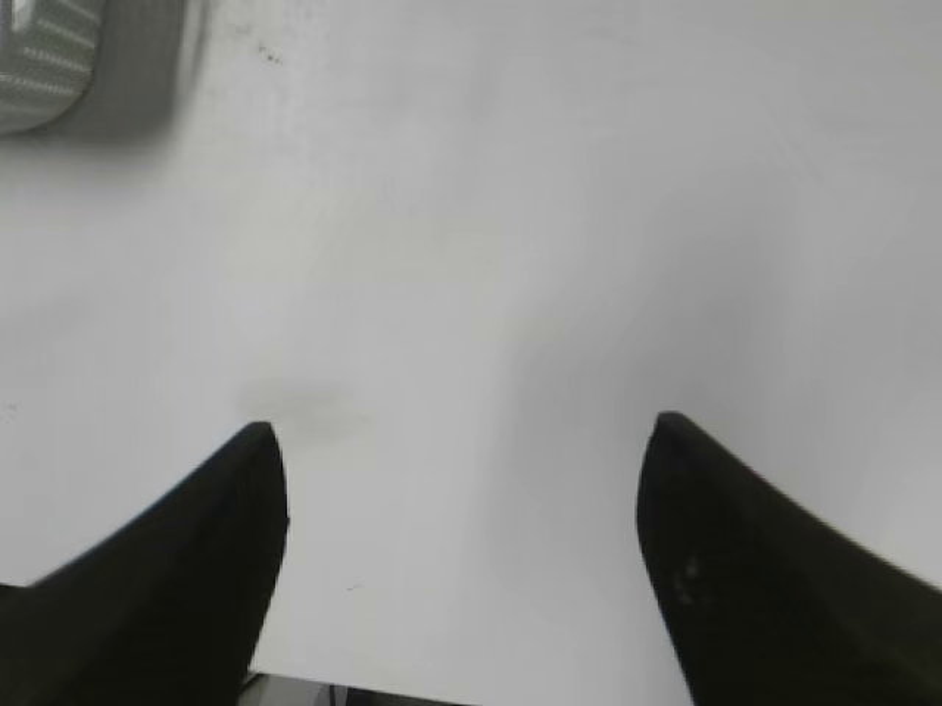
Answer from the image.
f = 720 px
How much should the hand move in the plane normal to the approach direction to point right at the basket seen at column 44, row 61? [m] It's 0.15 meters to the left and 0.05 meters up.
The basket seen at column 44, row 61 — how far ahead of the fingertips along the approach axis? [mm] Estimated 188 millimeters.
